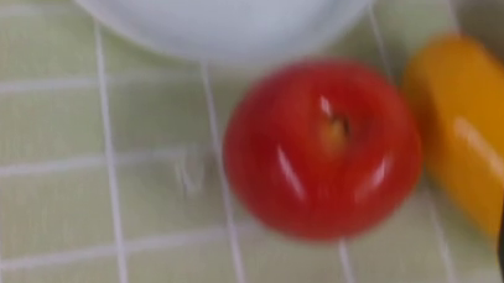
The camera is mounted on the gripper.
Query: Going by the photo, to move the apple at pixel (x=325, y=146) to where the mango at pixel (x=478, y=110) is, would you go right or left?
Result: right
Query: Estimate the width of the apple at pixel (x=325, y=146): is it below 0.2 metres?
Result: yes
